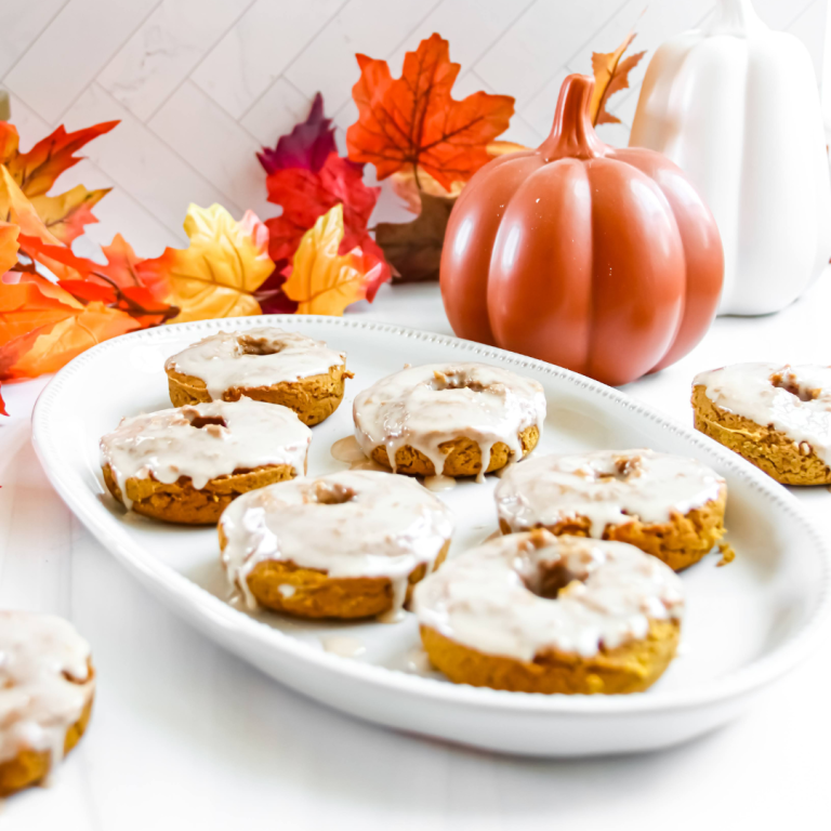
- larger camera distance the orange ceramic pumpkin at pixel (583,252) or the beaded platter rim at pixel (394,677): the orange ceramic pumpkin
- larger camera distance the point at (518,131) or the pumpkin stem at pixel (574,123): the point at (518,131)
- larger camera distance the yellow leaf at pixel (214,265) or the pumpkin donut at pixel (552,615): the yellow leaf
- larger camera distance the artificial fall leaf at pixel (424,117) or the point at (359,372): the artificial fall leaf at pixel (424,117)
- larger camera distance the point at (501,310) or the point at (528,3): the point at (528,3)
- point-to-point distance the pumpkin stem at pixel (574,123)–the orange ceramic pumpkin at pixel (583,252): 6.5 cm
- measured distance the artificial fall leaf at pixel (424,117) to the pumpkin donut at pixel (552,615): 38.5 cm
